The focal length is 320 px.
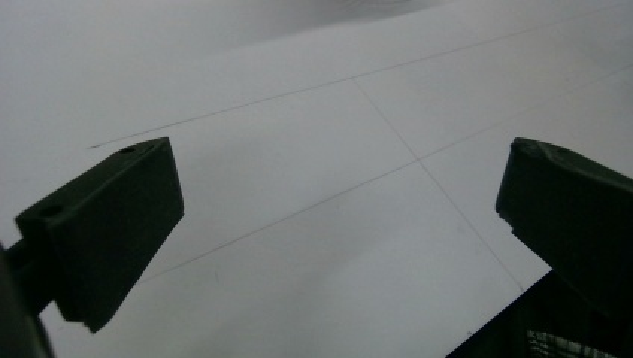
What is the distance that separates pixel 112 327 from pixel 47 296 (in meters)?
0.11

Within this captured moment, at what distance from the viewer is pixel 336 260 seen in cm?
18.4

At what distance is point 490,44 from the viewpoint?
1.133ft

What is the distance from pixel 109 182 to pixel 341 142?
0.595 ft

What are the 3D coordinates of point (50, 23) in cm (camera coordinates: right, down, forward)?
(-19.9, -11.7, 24.1)

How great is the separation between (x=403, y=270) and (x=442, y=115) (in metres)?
0.14

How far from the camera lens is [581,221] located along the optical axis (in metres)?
0.07

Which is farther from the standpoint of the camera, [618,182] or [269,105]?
[269,105]

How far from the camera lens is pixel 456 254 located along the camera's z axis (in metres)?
0.20

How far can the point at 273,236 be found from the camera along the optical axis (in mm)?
185

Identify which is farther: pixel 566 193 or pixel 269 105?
pixel 269 105

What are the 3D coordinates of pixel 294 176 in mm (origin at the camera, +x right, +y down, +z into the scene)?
(-13, -1, 210)

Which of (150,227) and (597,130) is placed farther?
(597,130)

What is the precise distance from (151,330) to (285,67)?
207mm

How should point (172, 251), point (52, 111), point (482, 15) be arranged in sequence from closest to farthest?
point (172, 251) → point (52, 111) → point (482, 15)

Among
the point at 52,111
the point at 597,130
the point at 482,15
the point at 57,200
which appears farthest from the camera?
the point at 482,15

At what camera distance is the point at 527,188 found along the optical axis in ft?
0.26

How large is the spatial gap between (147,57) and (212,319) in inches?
7.75

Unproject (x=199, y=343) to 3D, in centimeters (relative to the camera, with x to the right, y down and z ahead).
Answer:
(-5.3, 7.7, 14.8)

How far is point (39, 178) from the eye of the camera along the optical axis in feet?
0.58

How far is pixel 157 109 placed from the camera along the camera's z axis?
21.7cm

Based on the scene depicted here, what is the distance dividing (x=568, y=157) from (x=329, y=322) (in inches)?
5.16

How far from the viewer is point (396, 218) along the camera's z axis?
20.7cm
